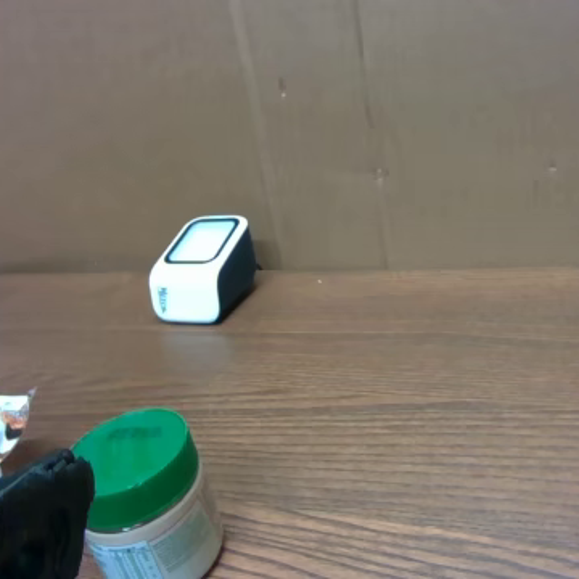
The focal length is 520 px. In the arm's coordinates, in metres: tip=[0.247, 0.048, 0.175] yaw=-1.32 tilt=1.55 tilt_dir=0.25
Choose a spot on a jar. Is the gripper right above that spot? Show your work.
Jar: at (155, 533)
Going straight down, the gripper lands: below the image
Gap right in the image ≈ -0.121 m
Gap up in the image ≈ 0.111 m
Image right, in the arm's axes = (cos(yaw), sin(yaw)) = (cos(-1.32), sin(-1.32)) = (0.248, -0.969)
Image up, in the arm's axes = (-sin(yaw), cos(yaw)) = (0.969, 0.248)
Move = gap right × image right + gap up × image up = -0.121 × (0.248, -0.969) + 0.111 × (0.969, 0.248) = (0.078, 0.145) m
New position = tip + move = (0.247, 0.048) + (0.078, 0.145) = (0.325, 0.193) m
Distance to move = √(0.078² + 0.145²) = 0.165 m
Lined up (within 0.02 m)? 0.165 ≥ 0.02, so no
